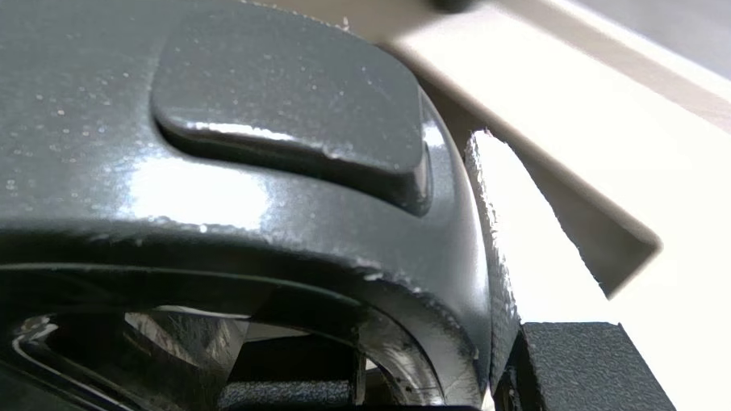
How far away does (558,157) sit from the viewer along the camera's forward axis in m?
0.528

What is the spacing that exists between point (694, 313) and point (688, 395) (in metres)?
0.072

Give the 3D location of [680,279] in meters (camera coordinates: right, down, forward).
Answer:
(0.265, 0.062, 0.439)

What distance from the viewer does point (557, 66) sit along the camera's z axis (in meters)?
0.623

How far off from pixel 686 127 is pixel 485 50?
242 millimetres

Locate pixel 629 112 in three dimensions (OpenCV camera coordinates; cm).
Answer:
(29.2, -10.3, 56.9)

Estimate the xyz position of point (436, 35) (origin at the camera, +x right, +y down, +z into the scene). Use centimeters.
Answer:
(9.2, -21.8, 66.4)

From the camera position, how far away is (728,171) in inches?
20.18

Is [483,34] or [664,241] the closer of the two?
[664,241]

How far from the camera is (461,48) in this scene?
0.650m

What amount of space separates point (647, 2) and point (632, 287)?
0.301 m

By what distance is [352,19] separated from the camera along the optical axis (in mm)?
675

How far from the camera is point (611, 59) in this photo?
57.6 cm

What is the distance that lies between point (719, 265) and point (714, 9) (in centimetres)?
24.0

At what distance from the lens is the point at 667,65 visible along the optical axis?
0.540 meters

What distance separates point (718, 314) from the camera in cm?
41.8

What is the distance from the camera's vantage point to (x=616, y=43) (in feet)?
1.873

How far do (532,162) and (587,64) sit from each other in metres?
0.167

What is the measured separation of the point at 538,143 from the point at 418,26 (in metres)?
0.236
